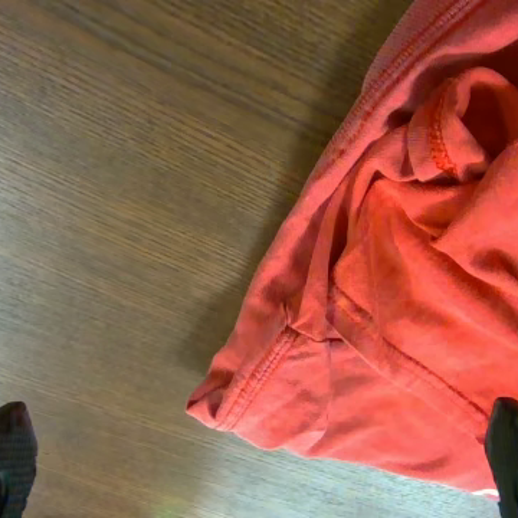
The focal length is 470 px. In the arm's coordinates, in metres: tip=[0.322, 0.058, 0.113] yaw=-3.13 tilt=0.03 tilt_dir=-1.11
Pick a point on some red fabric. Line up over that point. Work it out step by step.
Red fabric: pixel (495, 258)
Going straight down, the gripper lands at: (267, 220)
Error right in the picture ≈ 0.093 m
Error up in the picture ≈ -0.006 m
Picture right, in the arm's axes = (cos(yaw), sin(yaw)) = (cos(-3.13), sin(-3.13)) = (-1.000, -0.012)
Picture up, in the arm's axes = (-sin(yaw), cos(yaw)) = (0.012, -1.000)
Move = error right × picture right + error up × picture up = 0.093 × (-1.000, -0.012) + (-0.006) × (0.012, -1.000) = (-0.093, 0.005) m
Target = tip + move = (0.322, 0.058) + (-0.093, 0.005) = (0.229, 0.063) m
Distance to move = √((-0.093)² + 0.005²) = 0.093 m
Lined up already (within 0.02 m)? 0.093 ≥ 0.02, so no
